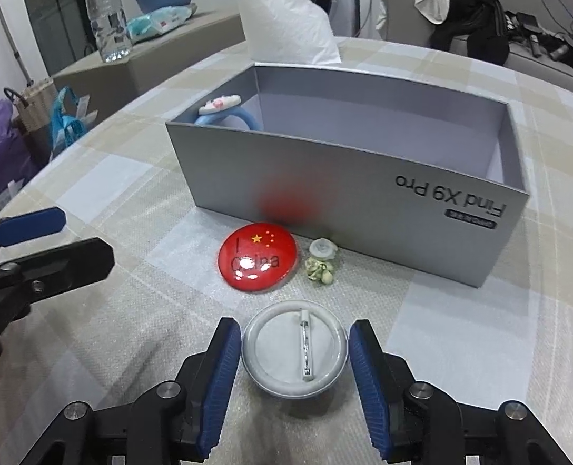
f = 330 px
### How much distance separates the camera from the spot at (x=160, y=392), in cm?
~7.3 cm

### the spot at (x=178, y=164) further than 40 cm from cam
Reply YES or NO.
NO

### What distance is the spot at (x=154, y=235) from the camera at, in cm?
~19.4 cm

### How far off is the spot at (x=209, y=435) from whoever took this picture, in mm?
~68 mm

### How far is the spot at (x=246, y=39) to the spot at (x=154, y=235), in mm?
~362 mm

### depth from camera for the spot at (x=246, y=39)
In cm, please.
~41.4 cm

